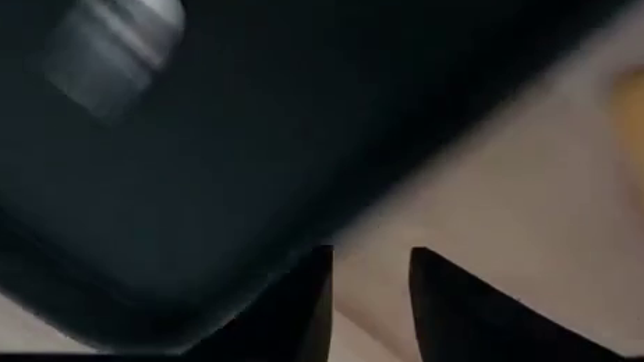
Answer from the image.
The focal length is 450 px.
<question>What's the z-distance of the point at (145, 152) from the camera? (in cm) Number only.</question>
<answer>20.1</answer>
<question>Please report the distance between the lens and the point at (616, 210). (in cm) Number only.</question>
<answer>17.9</answer>
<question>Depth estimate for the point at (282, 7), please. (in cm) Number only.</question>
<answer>16.2</answer>
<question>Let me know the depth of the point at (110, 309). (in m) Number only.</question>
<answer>0.253</answer>
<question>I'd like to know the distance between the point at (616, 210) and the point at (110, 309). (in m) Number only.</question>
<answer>0.256</answer>
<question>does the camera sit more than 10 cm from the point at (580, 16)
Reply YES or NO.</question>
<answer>YES</answer>
